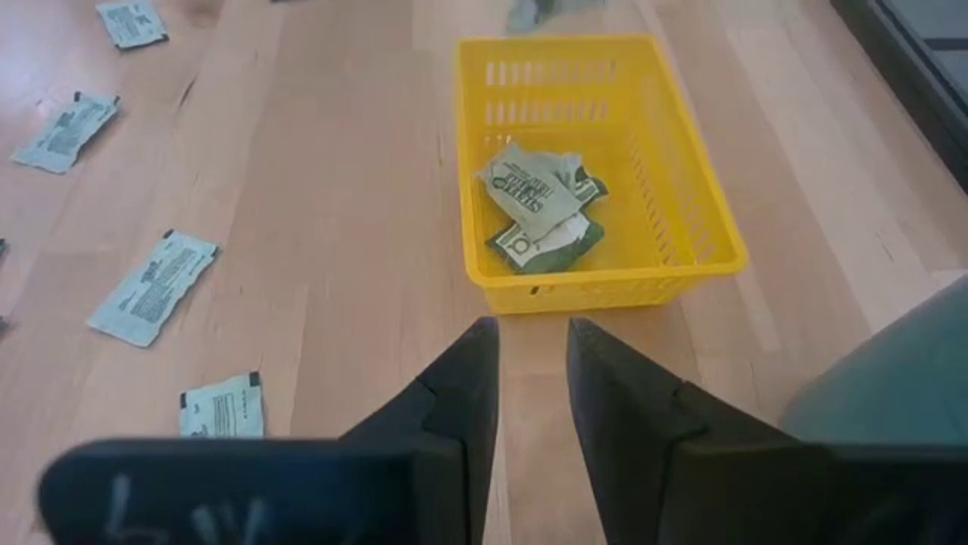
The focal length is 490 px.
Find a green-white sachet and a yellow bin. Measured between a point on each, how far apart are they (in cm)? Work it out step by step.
Green-white sachet: pixel (530, 191), depth ≈ 26.1 cm
Yellow bin: pixel (563, 96), depth ≈ 28.6 cm
Difference in the image plane ≈ 6.4 cm
Depth difference = 28.6 - 26.1 = 2.5 cm
Straight-line distance = √(difference in the image plane² + depth difference²) = √(6.4² + 2.5²) = 6.9 cm
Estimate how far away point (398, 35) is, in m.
0.35
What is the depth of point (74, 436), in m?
0.20
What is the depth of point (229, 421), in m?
0.21
